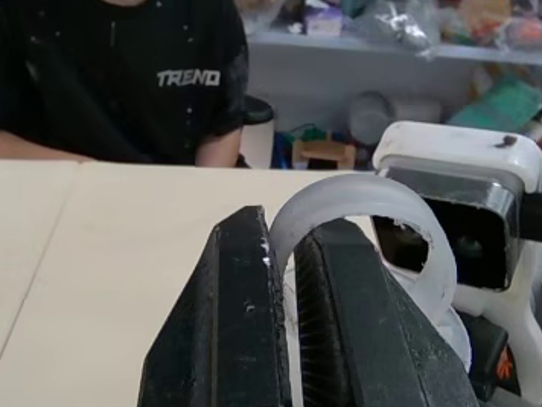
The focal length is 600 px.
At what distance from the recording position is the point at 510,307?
0.220 meters

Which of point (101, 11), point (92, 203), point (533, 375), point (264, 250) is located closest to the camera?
point (264, 250)

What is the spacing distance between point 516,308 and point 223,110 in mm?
843

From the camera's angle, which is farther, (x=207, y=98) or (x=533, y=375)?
(x=207, y=98)

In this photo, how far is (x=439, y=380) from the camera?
0.066 metres

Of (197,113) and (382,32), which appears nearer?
(197,113)

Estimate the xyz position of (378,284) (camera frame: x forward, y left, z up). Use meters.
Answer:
(0.075, -0.013, -0.010)

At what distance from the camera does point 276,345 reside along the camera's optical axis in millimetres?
66

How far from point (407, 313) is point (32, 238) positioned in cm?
53.0

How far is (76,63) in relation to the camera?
86.1cm

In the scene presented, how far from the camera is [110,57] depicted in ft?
2.856

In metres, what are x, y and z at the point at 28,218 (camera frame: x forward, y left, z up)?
(0.574, 0.240, -0.016)

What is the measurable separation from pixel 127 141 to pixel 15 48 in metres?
0.217

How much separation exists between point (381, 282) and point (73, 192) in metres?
0.608

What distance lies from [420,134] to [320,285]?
0.482 feet

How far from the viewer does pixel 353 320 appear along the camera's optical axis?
6.9 centimetres

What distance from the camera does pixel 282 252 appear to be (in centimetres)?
8.7

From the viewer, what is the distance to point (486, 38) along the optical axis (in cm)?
155.9

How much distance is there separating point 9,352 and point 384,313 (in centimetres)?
41.0

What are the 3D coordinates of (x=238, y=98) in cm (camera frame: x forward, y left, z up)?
(103.2, 5.9, 18.2)

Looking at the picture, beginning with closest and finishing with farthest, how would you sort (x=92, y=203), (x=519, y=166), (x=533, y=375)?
(x=519, y=166)
(x=533, y=375)
(x=92, y=203)

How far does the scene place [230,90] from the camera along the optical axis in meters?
1.006

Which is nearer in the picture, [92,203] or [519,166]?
[519,166]
